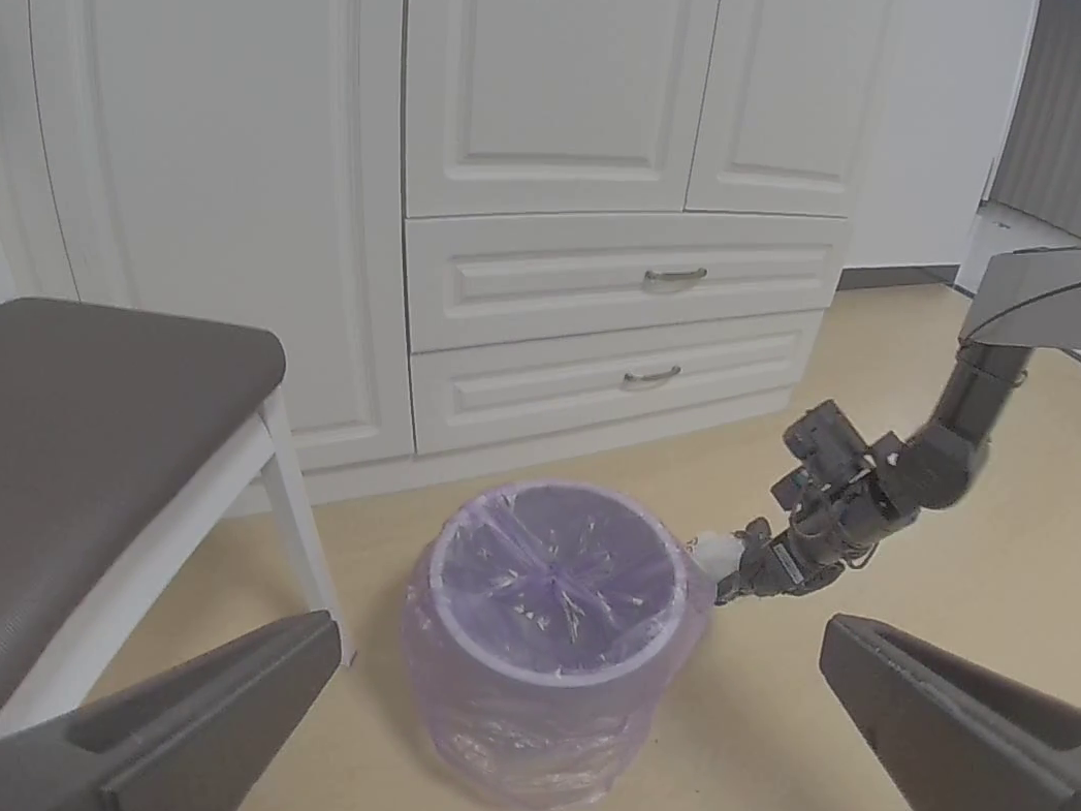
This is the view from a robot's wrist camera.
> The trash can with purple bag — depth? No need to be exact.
0.48m or so.
